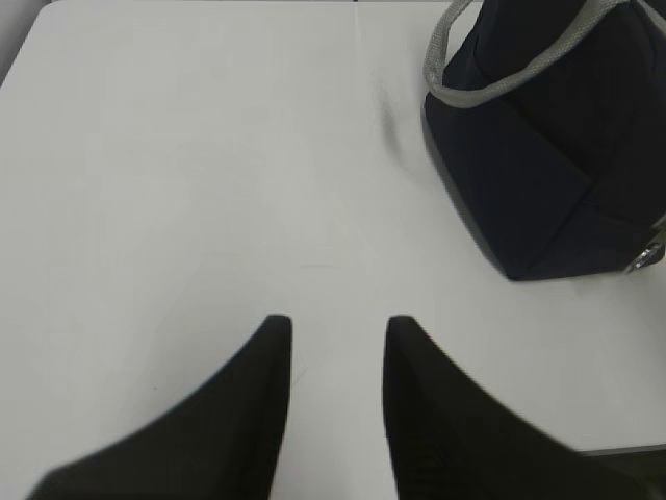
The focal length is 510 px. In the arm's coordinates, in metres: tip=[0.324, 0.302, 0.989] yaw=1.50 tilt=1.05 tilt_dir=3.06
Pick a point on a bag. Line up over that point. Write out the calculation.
Bag: at (546, 106)
Spot straight below the gripper: below the picture
Gap right in the picture ≈ 0.144 m
Gap up in the picture ≈ 0.245 m
Picture right, in the arm's axes = (cos(yaw), sin(yaw)) = (cos(1.50), sin(1.50)) = (0.071, 0.997)
Picture up, in the arm's axes = (-sin(yaw), cos(yaw)) = (-0.997, 0.071)
Move = gap right × picture right + gap up × picture up = 0.144 × (0.071, 0.997) + 0.245 × (-0.997, 0.071) = (-0.234, 0.161) m
New position = tip + move = (0.324, 0.302) + (-0.234, 0.161) = (0.090, 0.463) m
Length of the move = √((-0.234)² + 0.161²) = 0.284 m
Lined up before the move (within 0.02 m)? 0.284 ≥ 0.02, so no
